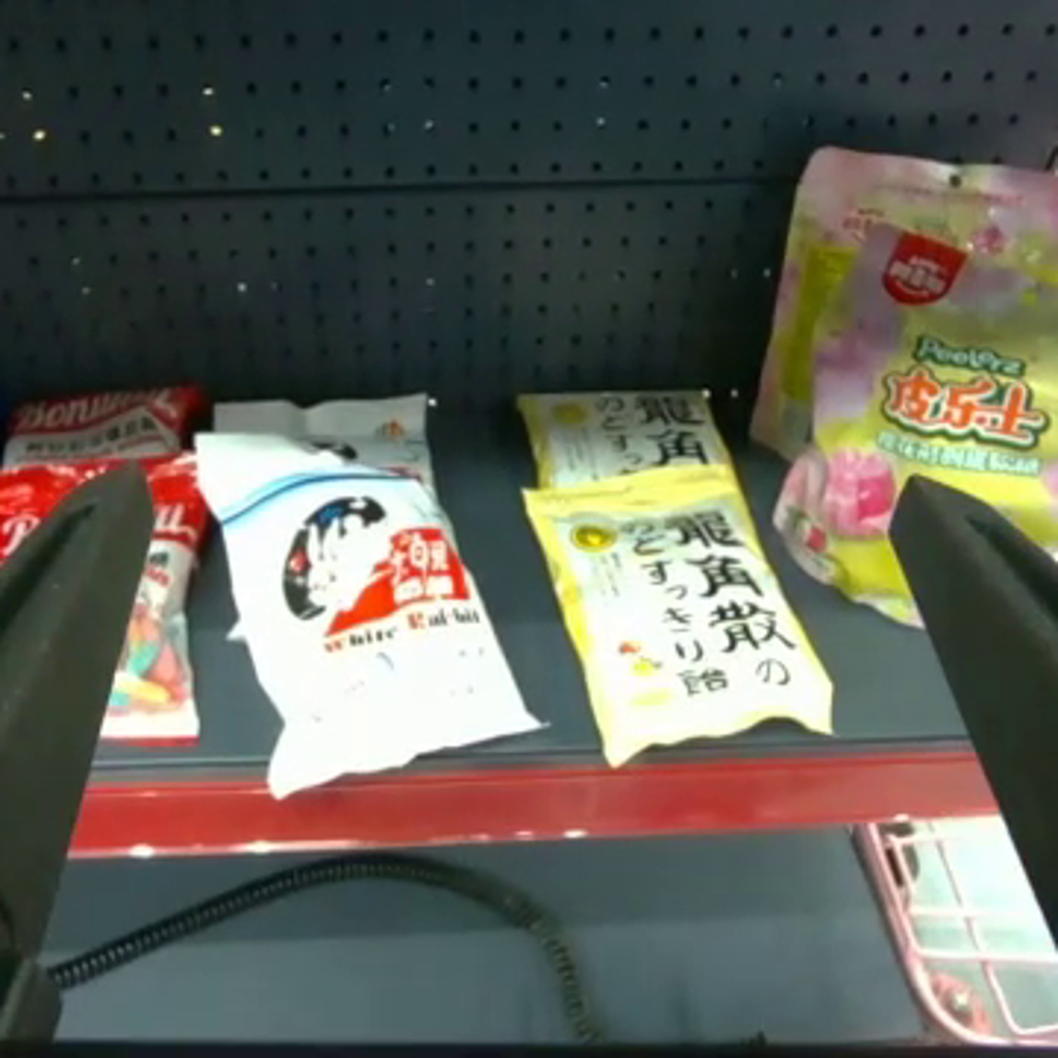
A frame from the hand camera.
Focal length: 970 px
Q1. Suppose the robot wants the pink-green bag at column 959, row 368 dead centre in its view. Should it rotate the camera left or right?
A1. right

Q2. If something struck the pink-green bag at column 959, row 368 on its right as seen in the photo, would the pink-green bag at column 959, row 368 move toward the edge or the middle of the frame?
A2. the middle

